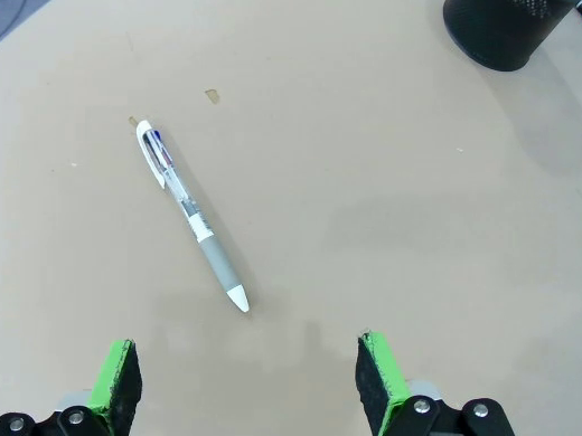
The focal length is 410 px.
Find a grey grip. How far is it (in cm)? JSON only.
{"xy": [214, 252], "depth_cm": 24.5}
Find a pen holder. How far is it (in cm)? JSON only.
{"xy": [505, 6], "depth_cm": 17.5}
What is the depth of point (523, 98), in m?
0.233
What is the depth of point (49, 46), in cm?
29.1
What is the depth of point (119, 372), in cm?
12.0
